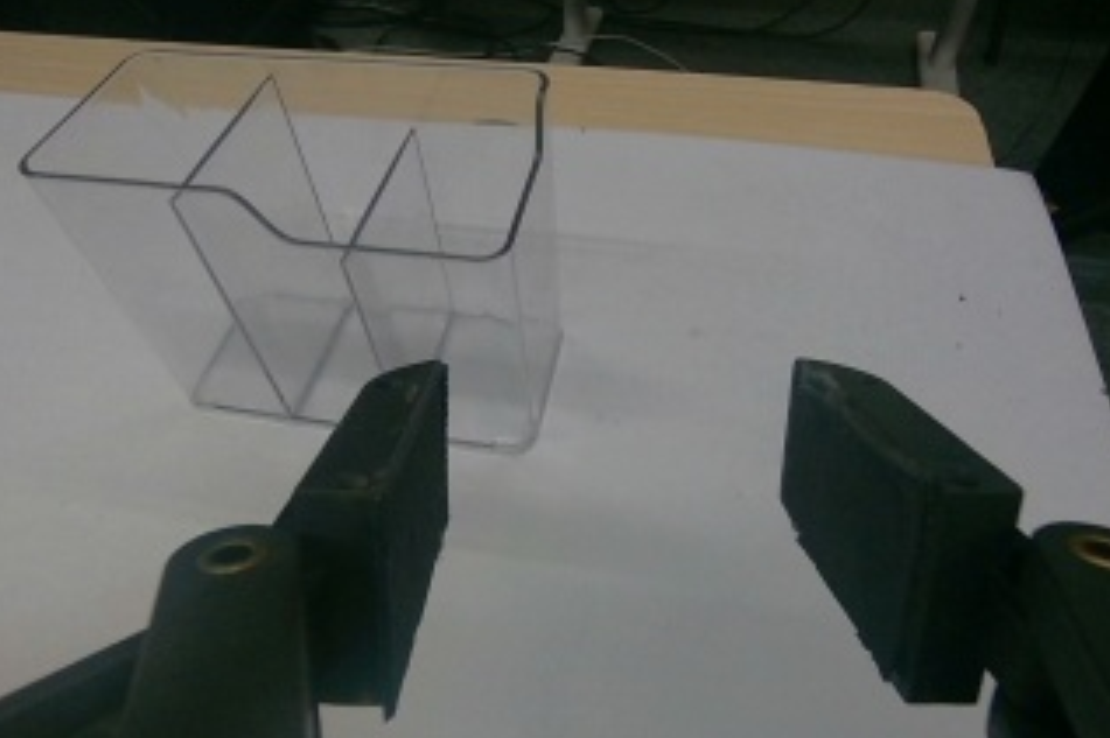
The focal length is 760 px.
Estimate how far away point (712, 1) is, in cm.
175.7
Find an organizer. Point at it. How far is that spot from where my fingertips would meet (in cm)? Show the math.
Where the fingertips would meet: pixel (607, 431), depth ≈ 11.2 cm
Organizer: pixel (299, 204), depth ≈ 24.9 cm
Ahead = object depth − fingertip depth = 24.9 − 11.2 = 13.7 cm
Right of the fingertips ≈ -9.0 cm
Down from the fingertips ≈ -6.4 cm
Total distance = √(ahead² + right² + down²) = √(13.7² + (-9.0)² + (-6.4)²) = 17.6 cm
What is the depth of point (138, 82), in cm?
22.9
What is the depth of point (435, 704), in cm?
20.3
